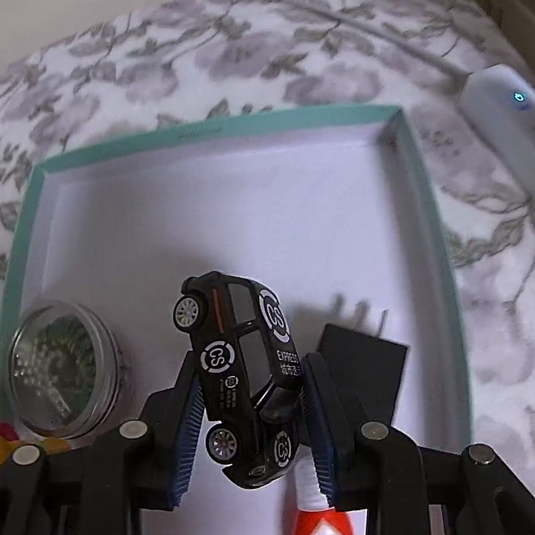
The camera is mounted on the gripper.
Question: need width of the black toy car located at (x=234, y=323)
Answer: 31 mm

Question: Need depth of the white power strip located at (x=502, y=108) from the camera.
(A) 240 mm (B) 169 mm
Answer: (B) 169 mm

Question: Looking at this photo, what's the depth of the black toy car located at (x=234, y=323)?
(A) 201 mm (B) 59 mm (C) 32 mm (D) 109 mm
Answer: (D) 109 mm

Question: How long would a straight line from the white power strip located at (x=502, y=108) to the black toy car located at (x=234, y=323) be?
(A) 354 mm (B) 207 mm
Answer: (B) 207 mm

